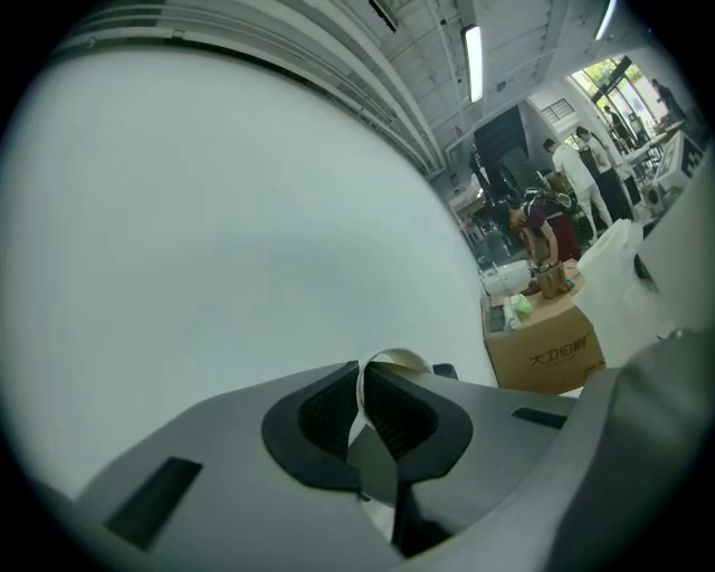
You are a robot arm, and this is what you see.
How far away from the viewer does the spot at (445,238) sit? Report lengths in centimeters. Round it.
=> 110 cm
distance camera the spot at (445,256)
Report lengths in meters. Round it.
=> 0.85 m
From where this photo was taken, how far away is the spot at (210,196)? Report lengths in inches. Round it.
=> 6 in
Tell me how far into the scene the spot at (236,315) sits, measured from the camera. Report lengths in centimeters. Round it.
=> 14 cm
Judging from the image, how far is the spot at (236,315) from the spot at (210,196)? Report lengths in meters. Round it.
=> 0.15 m
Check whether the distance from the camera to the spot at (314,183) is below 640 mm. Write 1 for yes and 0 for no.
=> 1
